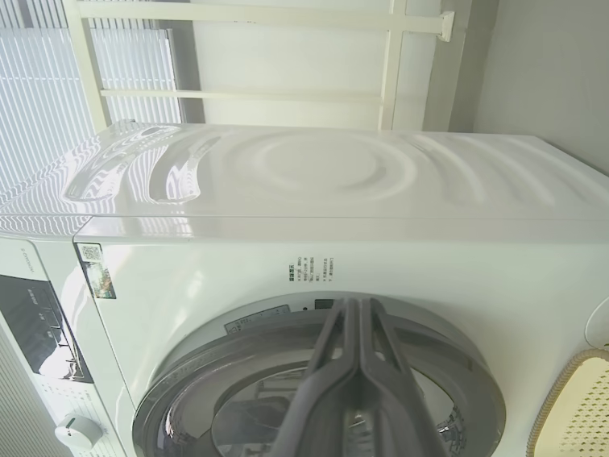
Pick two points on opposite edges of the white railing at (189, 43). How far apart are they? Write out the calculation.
True size ≈ 92.8 cm
Edge pixels: (72, 43), (401, 43)
Size in pixels = 401 − 72 = 329 px
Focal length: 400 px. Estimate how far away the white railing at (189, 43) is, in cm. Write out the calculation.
Distance from the camera = focal length × true size ÷ size in pixels = 400 × 92.8 ÷ 329 = 112.8 cm
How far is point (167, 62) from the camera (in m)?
1.213
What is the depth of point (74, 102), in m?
1.316
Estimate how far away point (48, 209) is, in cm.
42.4
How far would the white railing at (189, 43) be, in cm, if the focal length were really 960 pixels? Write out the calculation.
Distance from the camera = focal length × true size ÷ size in pixels = 960 × 92.8 ÷ 329 = 270.8 cm
